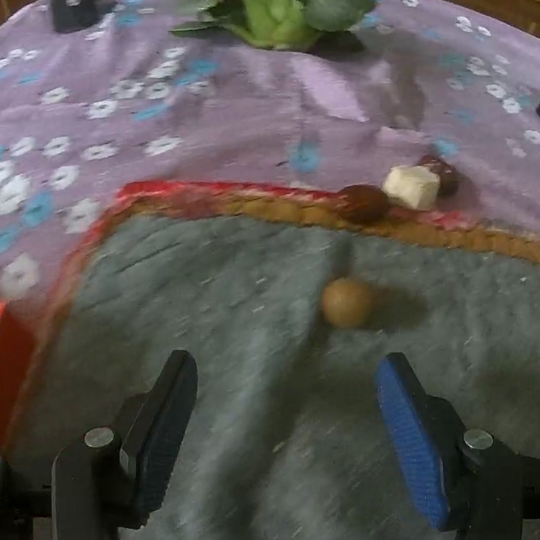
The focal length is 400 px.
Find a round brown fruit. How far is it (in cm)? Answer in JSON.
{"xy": [347, 301], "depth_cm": 15.3}
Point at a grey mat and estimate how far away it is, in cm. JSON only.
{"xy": [265, 362], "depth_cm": 15.0}
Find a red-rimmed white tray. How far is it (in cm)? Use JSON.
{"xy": [14, 335], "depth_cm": 12.7}
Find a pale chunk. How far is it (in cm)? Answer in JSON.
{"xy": [412, 187], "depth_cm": 19.2}
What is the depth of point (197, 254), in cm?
17.4
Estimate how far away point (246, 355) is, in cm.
15.2
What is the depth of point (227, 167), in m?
0.212
